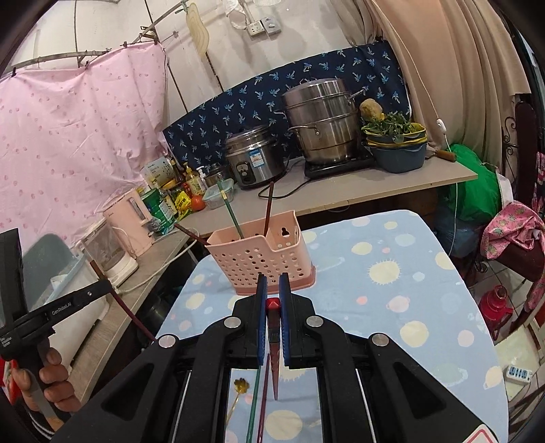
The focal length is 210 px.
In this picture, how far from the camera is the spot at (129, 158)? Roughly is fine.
36 inches
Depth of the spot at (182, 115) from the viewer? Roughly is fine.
46 inches
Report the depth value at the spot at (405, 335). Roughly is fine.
9 inches
